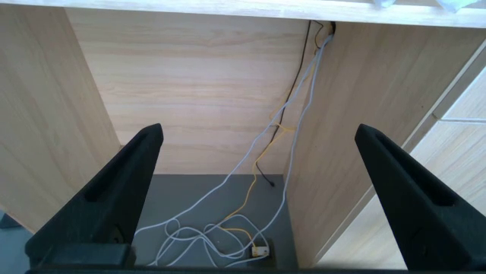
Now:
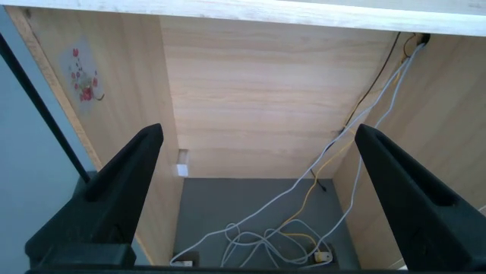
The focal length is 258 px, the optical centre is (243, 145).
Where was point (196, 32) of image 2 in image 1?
[106, 27]
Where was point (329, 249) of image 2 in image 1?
[267, 243]
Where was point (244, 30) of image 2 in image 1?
[153, 24]
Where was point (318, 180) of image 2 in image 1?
[265, 176]
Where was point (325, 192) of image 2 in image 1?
[273, 188]
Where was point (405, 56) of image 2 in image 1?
[317, 48]
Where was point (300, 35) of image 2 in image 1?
[210, 28]
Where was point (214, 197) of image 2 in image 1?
[160, 192]
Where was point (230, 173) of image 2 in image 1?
[178, 168]
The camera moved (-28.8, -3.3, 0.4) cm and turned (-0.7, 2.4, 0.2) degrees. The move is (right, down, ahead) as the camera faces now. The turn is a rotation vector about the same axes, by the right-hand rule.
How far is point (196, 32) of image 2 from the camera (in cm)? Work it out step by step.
Same point in image 1: (106, 27)
Lens distortion: small
Corrected for the turn = (106, 27) rotated by (0.7, -2.4, -0.2) degrees = (91, 21)
Disparity in x = 91 - 196 = -105 px
Pixels from centre = 91 - 243 = -152 px
Depth = (focal length × move right - pixels from centre × move ahead) / disparity = (258 × (-28.8) - (-152) × 0.4) / (-105) = (-7430.4 - (-60.8)) / (-105) = -7369.6 / (-105) = 70.2 cm
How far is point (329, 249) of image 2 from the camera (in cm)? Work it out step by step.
Same point in image 1: (267, 243)
Lens distortion: small
Corrected for the turn = (267, 243) rotated by (0.7, -2.4, -0.2) degrees = (256, 239)
Disparity in x = 256 - 329 = -73 px
Pixels from centre = 256 - 243 = 13 px
Depth = (focal length × move right - pixels from centre × move ahead) / disparity = (258 × (-28.8) - 13 × 0.4) / (-73) = (-7430.4 - 5.2) / (-73) = -7435.6 / (-73) = 101.9 cm
